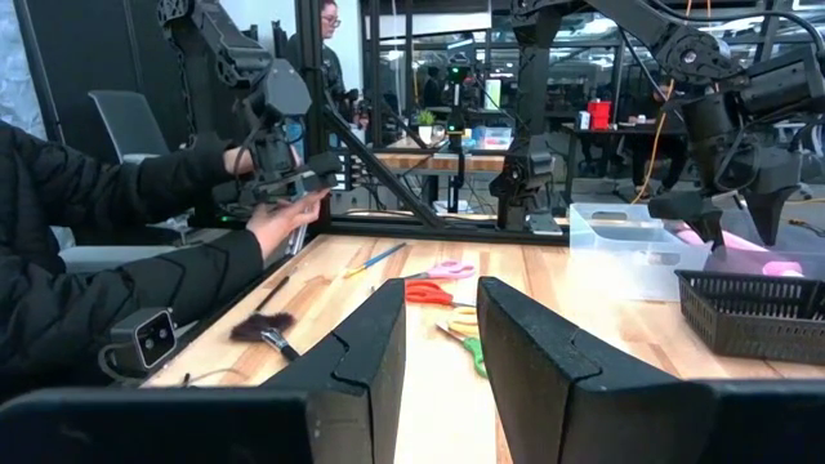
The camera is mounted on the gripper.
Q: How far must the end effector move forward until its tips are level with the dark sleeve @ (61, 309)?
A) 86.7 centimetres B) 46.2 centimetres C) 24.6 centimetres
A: C
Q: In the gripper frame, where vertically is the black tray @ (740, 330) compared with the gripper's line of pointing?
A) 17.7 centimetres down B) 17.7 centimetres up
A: A
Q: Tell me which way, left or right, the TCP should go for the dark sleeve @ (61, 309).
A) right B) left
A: B
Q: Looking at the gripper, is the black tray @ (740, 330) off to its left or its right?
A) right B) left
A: A
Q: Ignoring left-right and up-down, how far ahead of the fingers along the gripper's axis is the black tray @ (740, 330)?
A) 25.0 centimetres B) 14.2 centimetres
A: A
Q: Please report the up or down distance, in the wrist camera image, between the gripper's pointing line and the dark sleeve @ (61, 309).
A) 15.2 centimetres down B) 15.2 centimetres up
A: A
